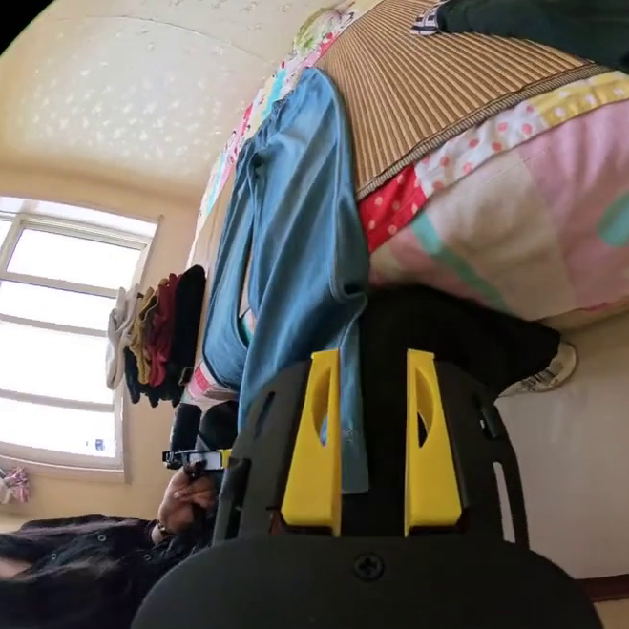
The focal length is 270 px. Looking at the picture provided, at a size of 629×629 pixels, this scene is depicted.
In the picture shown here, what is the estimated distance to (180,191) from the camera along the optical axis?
2.246 m

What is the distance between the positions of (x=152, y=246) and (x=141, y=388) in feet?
5.597

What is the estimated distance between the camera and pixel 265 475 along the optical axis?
0.065 metres

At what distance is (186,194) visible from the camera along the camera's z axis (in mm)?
2280

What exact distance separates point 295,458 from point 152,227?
2.721 meters

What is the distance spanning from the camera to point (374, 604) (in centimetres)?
2.9

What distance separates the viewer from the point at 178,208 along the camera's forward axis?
7.557 ft

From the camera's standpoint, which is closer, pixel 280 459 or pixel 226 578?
pixel 226 578

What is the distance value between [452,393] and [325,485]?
0.053m

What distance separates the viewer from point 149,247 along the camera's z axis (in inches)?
85.46

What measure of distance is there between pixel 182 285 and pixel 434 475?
91.5cm

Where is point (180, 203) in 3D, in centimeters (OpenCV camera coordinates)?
(-126.1, -104.5, 231.6)

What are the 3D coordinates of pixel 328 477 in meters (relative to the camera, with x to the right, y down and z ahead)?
(0.002, 0.043, 0.062)

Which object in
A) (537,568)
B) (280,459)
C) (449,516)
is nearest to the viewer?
(537,568)

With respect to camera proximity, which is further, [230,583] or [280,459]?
[280,459]

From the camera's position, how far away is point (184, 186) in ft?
7.219

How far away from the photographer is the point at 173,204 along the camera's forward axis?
2.293 meters

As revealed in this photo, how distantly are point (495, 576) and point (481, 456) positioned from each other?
3.5 centimetres

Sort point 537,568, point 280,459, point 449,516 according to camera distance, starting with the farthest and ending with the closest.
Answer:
1. point 280,459
2. point 449,516
3. point 537,568

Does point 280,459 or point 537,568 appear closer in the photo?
point 537,568

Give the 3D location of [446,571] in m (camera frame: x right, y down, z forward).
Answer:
(0.023, 0.048, 0.031)

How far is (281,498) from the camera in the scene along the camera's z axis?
0.196 feet

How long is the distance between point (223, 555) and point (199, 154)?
247.3 cm
